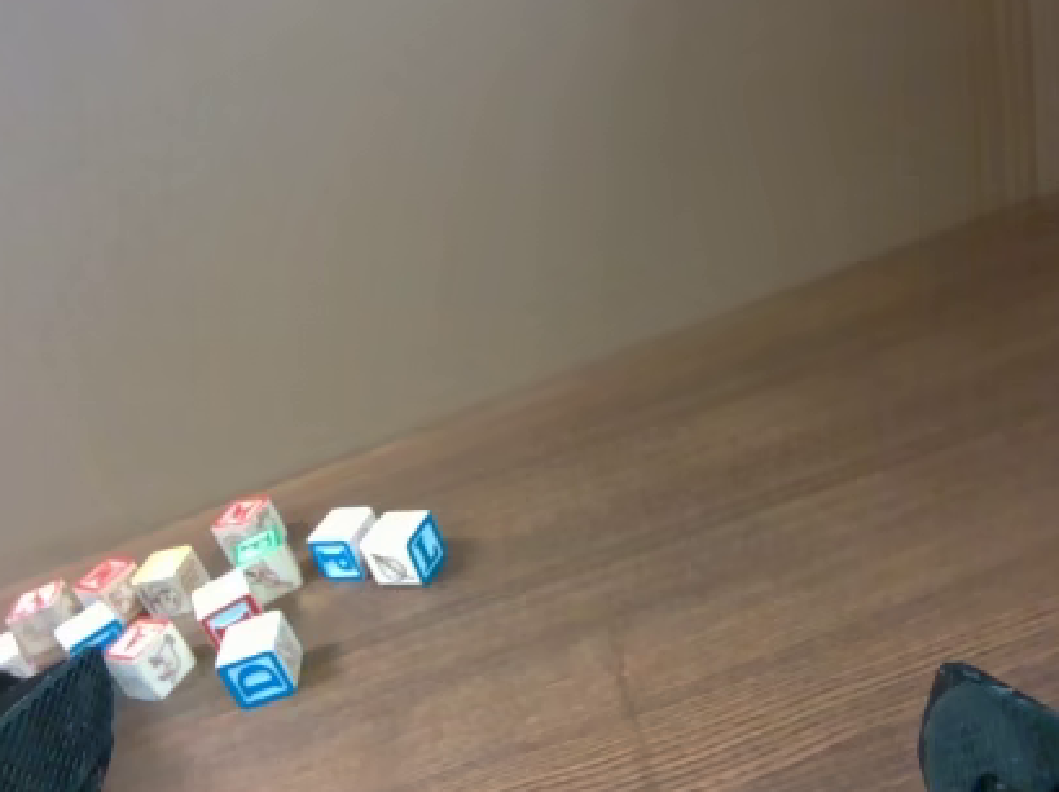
> I need the width of the blue-edged cube located at [257, 663]. Report lengths in centimeters. Tell me briefly.
Around 3.8 cm, I'd say.
